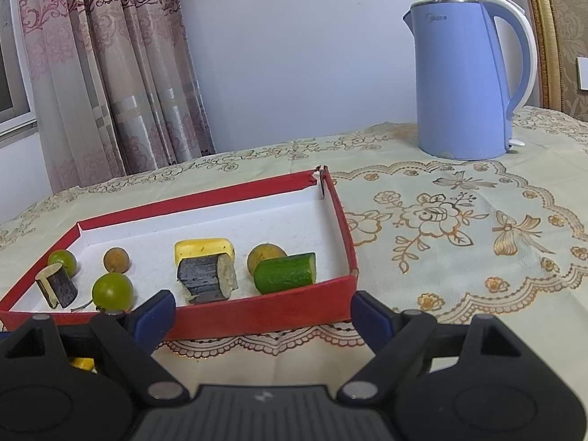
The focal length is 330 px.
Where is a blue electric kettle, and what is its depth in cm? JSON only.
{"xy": [465, 103], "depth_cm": 36.9}
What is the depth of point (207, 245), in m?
0.272
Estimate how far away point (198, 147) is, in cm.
122.6
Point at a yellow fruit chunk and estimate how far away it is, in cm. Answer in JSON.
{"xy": [187, 246], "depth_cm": 26.9}
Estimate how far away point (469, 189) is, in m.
0.304
